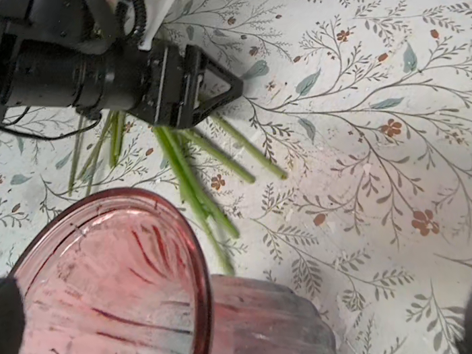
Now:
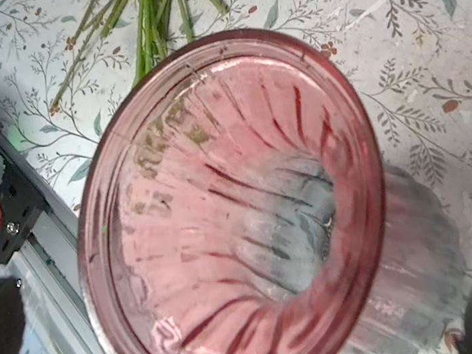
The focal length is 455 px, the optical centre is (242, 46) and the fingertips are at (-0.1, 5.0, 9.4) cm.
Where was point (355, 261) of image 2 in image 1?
out of view
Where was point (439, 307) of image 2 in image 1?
out of view
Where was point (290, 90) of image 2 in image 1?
[153, 232]
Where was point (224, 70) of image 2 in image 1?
[102, 223]
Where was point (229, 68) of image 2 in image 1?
[105, 221]
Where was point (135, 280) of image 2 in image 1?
out of view
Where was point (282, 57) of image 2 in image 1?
[144, 207]
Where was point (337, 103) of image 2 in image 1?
[184, 237]
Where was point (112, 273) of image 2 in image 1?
out of view
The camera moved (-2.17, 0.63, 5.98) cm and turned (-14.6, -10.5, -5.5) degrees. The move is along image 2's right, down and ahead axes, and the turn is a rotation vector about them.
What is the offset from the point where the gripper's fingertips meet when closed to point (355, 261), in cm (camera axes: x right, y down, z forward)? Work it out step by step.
Same point in image 1: out of view, so can't triangulate
Depth ≈ 11.0 cm
Right of the camera ≈ 2.7 cm
Down from the camera ≈ 4.9 cm
Offset = (right, down, depth) − fingertips = (2.7, 4.9, 11.0) − (-0.1, 5.0, 9.4) = (2.8, -0.1, 1.6) cm
Would the fingertips close on that exact spot? maybe
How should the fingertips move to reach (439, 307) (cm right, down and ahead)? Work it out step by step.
Same point in image 1: out of view, so can't triangulate
Depth ≈ 27.1 cm
Right of the camera ≈ 11.8 cm
Down from the camera ≈ 14.7 cm
Offset = (right, down, depth) − fingertips = (11.8, 14.7, 27.1) − (-0.1, 5.0, 9.4) = (11.9, 9.7, 17.7) cm
Would the fingertips close on that exact spot? no
